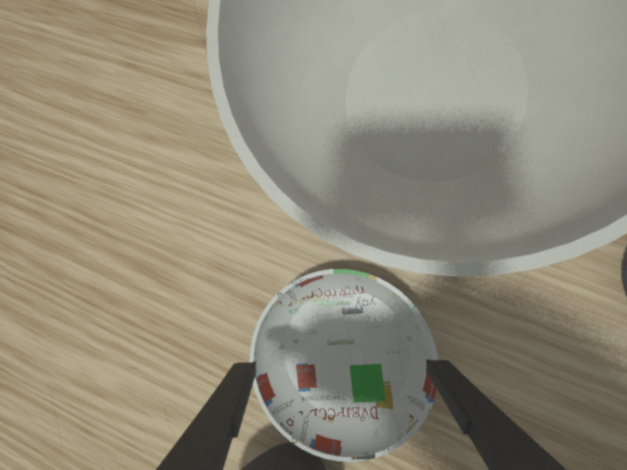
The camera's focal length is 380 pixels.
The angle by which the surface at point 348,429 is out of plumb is 37 degrees.
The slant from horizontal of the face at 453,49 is 0 degrees.
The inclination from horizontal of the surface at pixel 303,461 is 79 degrees.
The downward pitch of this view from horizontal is 78 degrees.
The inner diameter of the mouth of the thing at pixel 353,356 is 3.1 inches.
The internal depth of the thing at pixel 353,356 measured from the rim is 0.8 inches.
